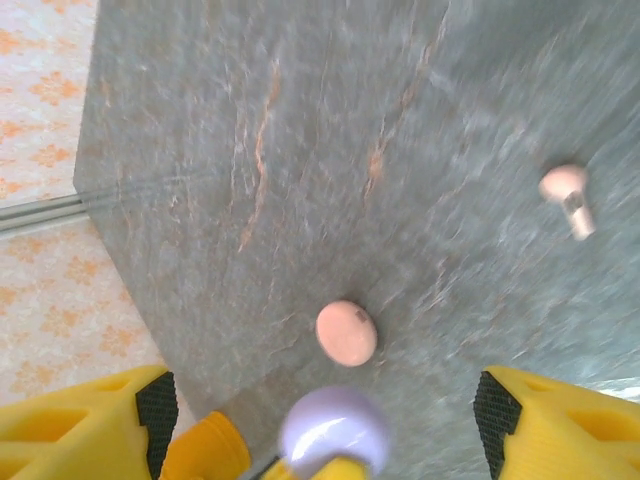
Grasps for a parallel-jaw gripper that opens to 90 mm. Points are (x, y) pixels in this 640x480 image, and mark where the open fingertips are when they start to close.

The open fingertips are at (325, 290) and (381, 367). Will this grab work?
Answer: Yes

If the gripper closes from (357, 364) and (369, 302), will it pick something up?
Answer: Yes

